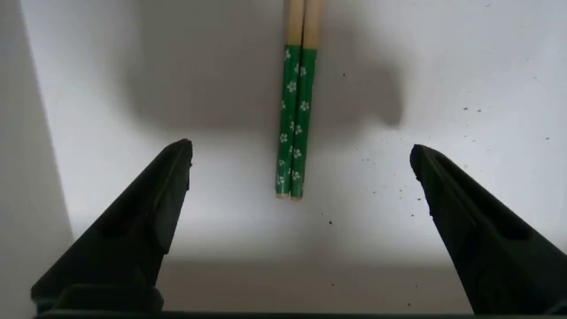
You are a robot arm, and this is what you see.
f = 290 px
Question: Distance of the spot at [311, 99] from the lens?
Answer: It's roughly 0.130 m from the lens.

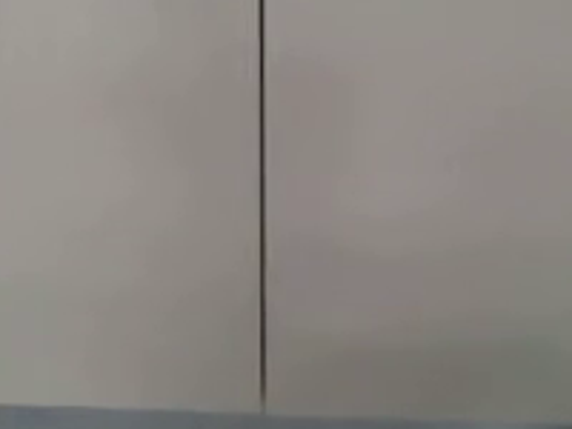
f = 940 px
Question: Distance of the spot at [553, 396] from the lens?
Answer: It's roughly 0.784 m from the lens.

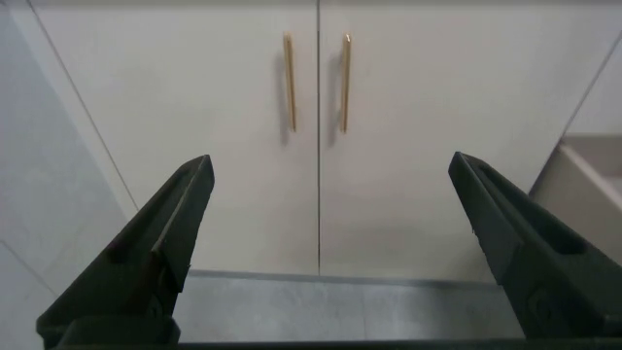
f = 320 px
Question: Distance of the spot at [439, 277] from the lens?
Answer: It's roughly 0.841 m from the lens.

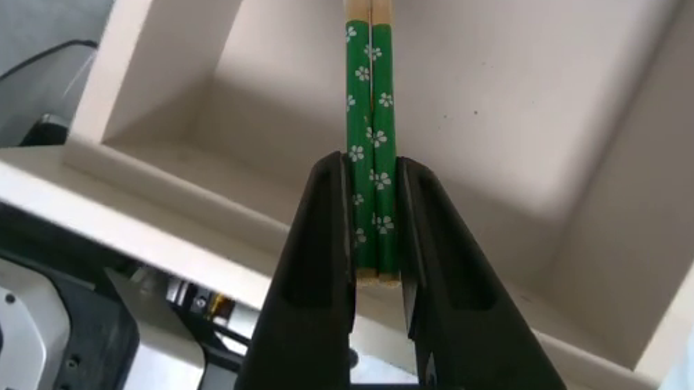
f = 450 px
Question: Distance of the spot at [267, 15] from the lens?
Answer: It's roughly 0.358 m from the lens.

